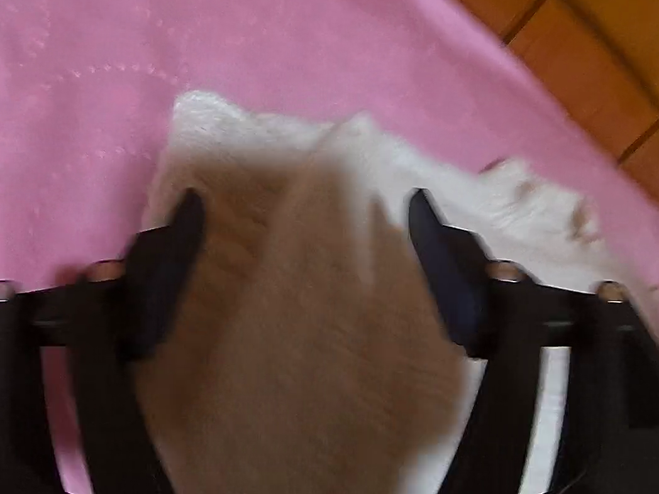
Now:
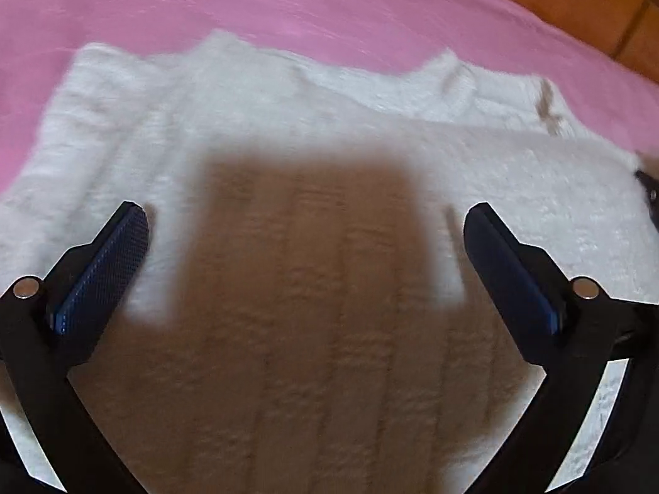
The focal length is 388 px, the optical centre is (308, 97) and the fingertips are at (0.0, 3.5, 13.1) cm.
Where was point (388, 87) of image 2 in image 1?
[473, 189]
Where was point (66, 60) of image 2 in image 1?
[164, 93]
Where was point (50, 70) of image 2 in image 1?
[137, 99]
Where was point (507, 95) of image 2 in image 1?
[556, 209]
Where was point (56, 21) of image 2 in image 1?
[141, 25]
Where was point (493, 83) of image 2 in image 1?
[549, 197]
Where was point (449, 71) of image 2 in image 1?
[520, 182]
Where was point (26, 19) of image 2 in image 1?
[102, 11]
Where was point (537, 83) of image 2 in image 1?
[576, 198]
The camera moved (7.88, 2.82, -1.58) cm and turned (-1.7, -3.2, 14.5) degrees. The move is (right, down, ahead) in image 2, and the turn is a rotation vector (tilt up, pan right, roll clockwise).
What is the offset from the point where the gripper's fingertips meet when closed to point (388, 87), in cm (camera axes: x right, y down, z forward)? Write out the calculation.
Match in image 1: (473, 189)
Lens distortion: too large to triangulate
Depth ≈ 23.5 cm
Right of the camera = (x − centre x) × depth ÷ focal length = (388 − 308) × 23.5 ÷ 388 = 4.8 cm
Down from the camera = (y − centre y) × depth ÷ focal length = (87 − 97) × 23.5 ÷ 388 = -0.6 cm
Offset = (right, down, depth) − fingertips = (4.8, -0.6, 23.5) − (0.0, 3.5, 13.1) = (4.8, -4.1, 10.4) cm
Between the fingers? no
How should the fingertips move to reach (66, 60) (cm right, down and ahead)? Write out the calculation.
Match in image 1: (164, 93)
Lens distortion: too large to triangulate
Depth ≈ 18.9 cm
Right of the camera ≈ -13.7 cm
Down from the camera ≈ -2.1 cm
Offset = (right, down, depth) − fingertips = (-13.7, -2.1, 18.9) − (0.0, 3.5, 13.1) = (-13.7, -5.6, 5.8) cm
Between the fingers? no
